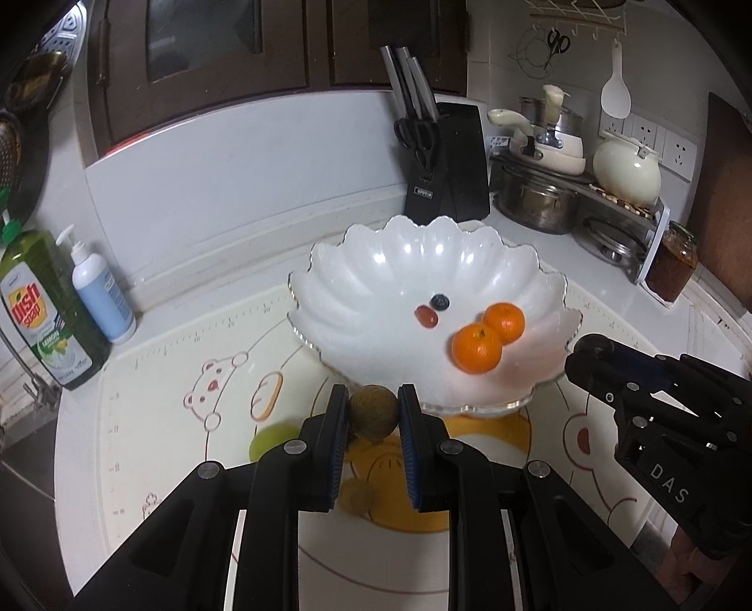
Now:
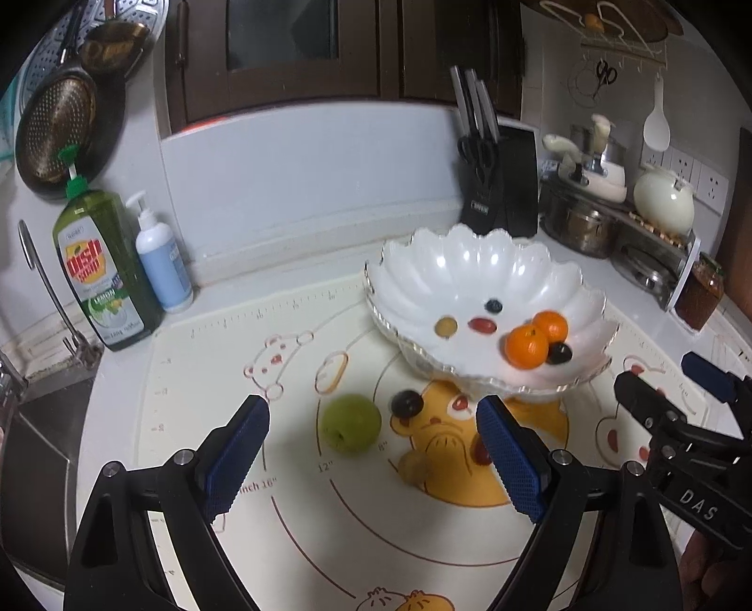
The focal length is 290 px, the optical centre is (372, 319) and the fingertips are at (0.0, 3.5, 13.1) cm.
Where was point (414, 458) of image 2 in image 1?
[353, 486]
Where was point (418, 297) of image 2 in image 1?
[355, 300]
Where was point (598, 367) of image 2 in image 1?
[561, 366]
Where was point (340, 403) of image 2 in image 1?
[274, 430]
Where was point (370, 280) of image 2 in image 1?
[294, 293]
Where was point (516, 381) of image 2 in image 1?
[466, 390]
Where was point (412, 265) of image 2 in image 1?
[346, 266]
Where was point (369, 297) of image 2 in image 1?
[290, 316]
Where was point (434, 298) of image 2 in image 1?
[375, 298]
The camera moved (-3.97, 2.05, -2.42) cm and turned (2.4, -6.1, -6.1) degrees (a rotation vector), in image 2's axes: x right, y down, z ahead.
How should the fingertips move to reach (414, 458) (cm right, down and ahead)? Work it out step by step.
Match in image 1: (353, 486)
Lens distortion: too large to triangulate
Estimated depth ≈ 19.2 cm
Right of the camera ≈ 3.0 cm
Down from the camera ≈ 10.2 cm
Offset = (right, down, depth) − fingertips = (3.0, 10.2, 19.2) − (0.0, 3.5, 13.1) = (3.0, 6.7, 6.1) cm
Would closing now pinch that exact spot? no
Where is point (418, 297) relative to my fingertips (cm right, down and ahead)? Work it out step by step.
Match in image 1: (355, 300)
Lens distortion: small
Corrected for the turn = (355, 300) rotated by (-2.4, 6.1, 6.1) degrees = (387, 312)
Parallax in x = 387 − 418 = -31 px
Pixels from centre = 387 − 372 = 15 px
Depth = (focal length × move right − pixels from centre × move ahead) ÷ parallax = (290 × (-3.97) − 15 × (-2.42)) ÷ (-31) = (-1151.3 − (-36.3)) ÷ (-31) = -1115 ÷ (-31) = 36.0 cm
Right of the camera = (x − centre x) × depth ÷ focal length = (418 − 372) × 36.0 ÷ 290 = 5.7 cm
Down from the camera = (y − centre y) × depth ÷ focal length = (297 − 319) × 36.0 ÷ 290 = -2.7 cm
Offset = (right, down, depth) − fingertips = (5.7, -2.7, 36.0) − (0.0, 3.5, 13.1) = (5.7, -6.2, 22.9) cm
Would closing now pinch that exact spot? no
